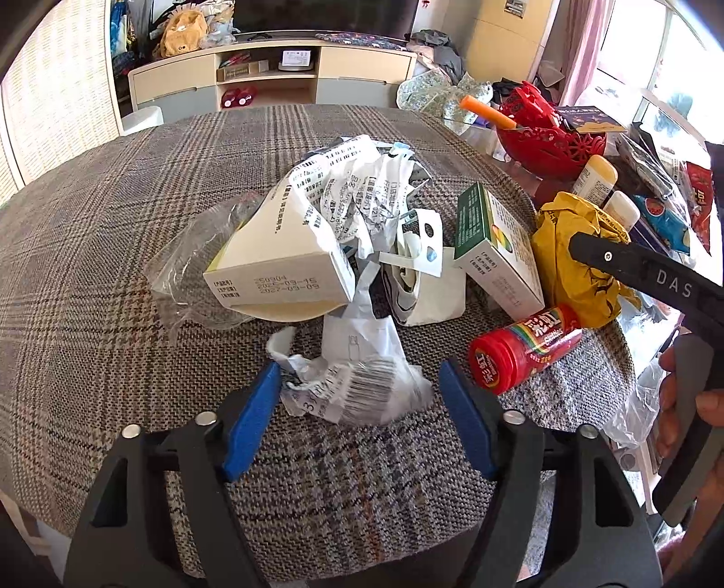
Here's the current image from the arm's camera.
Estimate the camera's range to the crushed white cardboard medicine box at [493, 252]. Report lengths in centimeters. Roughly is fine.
14 cm

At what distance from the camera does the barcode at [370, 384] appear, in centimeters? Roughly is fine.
10 cm

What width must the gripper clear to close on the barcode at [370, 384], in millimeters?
17 mm

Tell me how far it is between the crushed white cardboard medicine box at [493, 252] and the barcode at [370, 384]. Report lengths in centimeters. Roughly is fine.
9 cm

